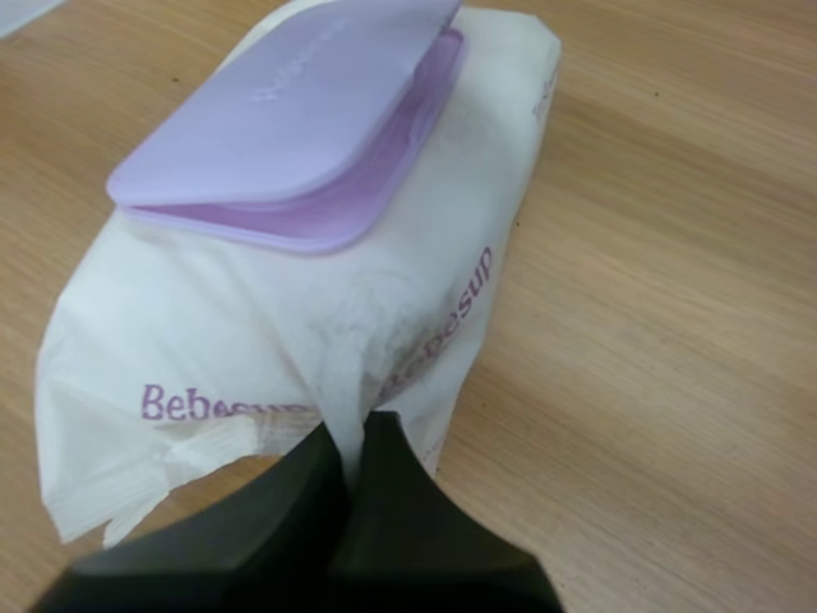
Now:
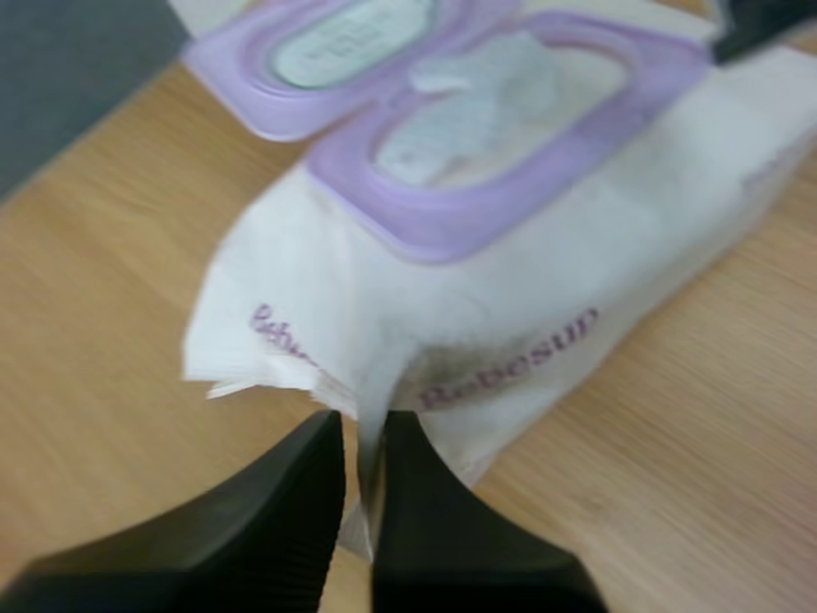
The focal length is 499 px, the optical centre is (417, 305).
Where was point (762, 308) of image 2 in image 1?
[554, 315]
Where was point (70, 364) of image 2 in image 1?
out of view
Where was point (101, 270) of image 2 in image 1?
out of view
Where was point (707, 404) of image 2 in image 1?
[507, 411]
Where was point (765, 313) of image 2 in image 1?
[556, 320]
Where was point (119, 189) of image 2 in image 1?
out of view
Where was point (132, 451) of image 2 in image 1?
out of view
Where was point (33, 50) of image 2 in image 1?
out of view
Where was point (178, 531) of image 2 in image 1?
on the gripper
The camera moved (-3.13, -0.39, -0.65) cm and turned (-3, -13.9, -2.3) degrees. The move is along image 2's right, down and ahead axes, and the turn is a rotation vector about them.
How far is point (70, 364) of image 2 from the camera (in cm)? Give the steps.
Match in image 1: out of view, so can't triangulate
Depth by eye ≈ 25.4 cm
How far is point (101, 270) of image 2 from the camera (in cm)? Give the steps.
Match in image 1: out of view, so can't triangulate
Depth by eye ≈ 27.7 cm
